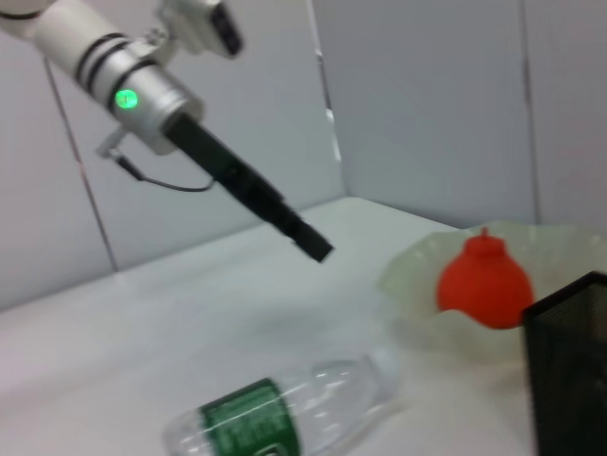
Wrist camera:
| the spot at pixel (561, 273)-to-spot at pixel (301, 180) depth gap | 45.0 centimetres |
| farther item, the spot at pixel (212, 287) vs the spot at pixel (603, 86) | the spot at pixel (212, 287) |
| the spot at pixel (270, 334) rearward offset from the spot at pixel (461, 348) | 11.0 centimetres |
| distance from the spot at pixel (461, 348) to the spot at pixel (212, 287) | 36.6 centimetres |
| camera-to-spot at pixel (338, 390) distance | 44.4 centimetres |
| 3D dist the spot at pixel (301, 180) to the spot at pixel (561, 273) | 53.1 centimetres |
